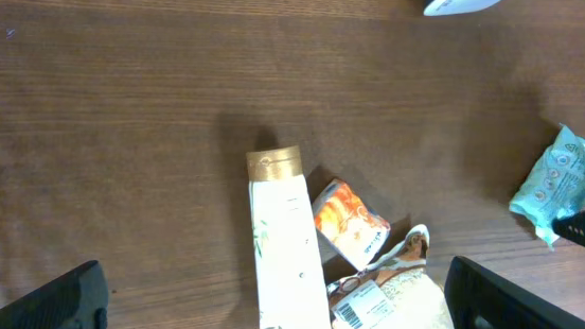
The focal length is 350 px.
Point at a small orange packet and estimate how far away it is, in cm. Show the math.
Location: (356, 230)
Edge pixels: (319, 196), (378, 251)
Size in the image = √((378 - 319)² + (251 - 196)²) = 81 px
Physical size ≈ 7.9 cm
Distance = focal length × physical size / size in the image = 350 × 7.9 / 81 = 34.1 cm
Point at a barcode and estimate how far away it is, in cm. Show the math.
Location: (347, 313)
Edge pixels: (342, 307), (359, 327)
Size in the image = √((359 - 342)² + (327 - 307)²) = 26 px
Physical size ≈ 2.3 cm
Distance = focal length × physical size / size in the image = 350 × 2.3 / 26 = 31.0 cm
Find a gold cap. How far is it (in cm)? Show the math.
Location: (273, 165)
Edge pixels: (248, 168), (300, 160)
Size in the image = √((300 - 248)² + (168 - 160)²) = 53 px
Physical size ≈ 4.4 cm
Distance = focal length × physical size / size in the image = 350 × 4.4 / 53 = 29.1 cm
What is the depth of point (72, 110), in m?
0.29
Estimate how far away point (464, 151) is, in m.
0.39
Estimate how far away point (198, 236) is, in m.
0.32
